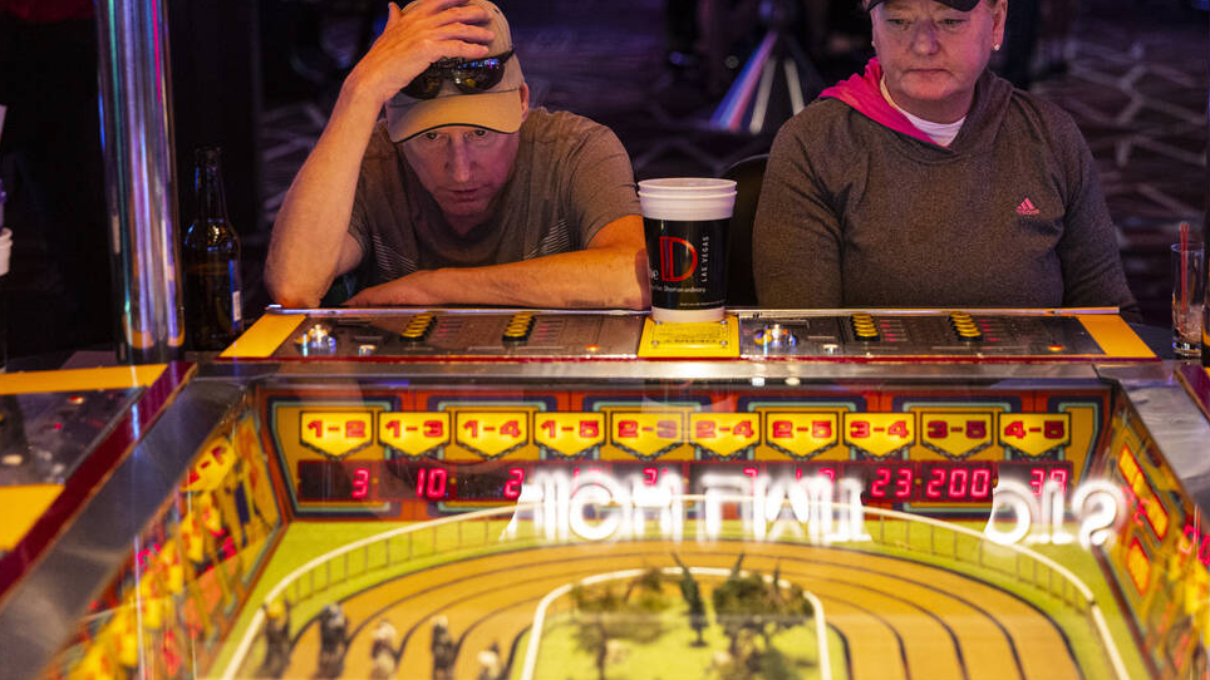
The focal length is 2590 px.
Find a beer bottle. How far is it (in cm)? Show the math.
Position in the image: (212, 262)
Edge pixels: (208, 146), (214, 349)
Size in the image = √((214 − 208)² + (349 − 146)²) = 203 px
Physical size ≈ 22.4 cm
Distance = focal length × physical size / size in the image = 2590 × 22.4 / 203 = 285.8 cm
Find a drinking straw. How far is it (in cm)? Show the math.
Position in the image: (1185, 266)
Edge pixels: (1184, 222), (1186, 310)
Size in the image = √((1186 − 1184)² + (310 − 222)²) = 88 px
Physical size ≈ 9.5 cm
Distance = focal length × physical size / size in the image = 2590 × 9.5 / 88 = 279.6 cm
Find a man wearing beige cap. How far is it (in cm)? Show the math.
Position in the image: (457, 182)
Edge pixels: (313, 152), (638, 221)
Size in the image = √((638 − 313)² + (221 − 152)²) = 332 px
Physical size ≈ 41.6 cm
Distance = focal length × physical size / size in the image = 2590 × 41.6 / 332 = 324.5 cm
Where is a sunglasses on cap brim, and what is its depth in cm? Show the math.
Position in the image: (458, 75)
Edge pixels: (401, 89), (515, 53)
Size in the image = √((515 − 401)² + (89 − 53)²) = 120 px
Physical size ≈ 14.7 cm
Distance = focal length × physical size / size in the image = 2590 × 14.7 / 120 = 317.3 cm
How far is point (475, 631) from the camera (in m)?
2.349
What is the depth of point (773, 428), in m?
2.646
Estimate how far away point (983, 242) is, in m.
3.336
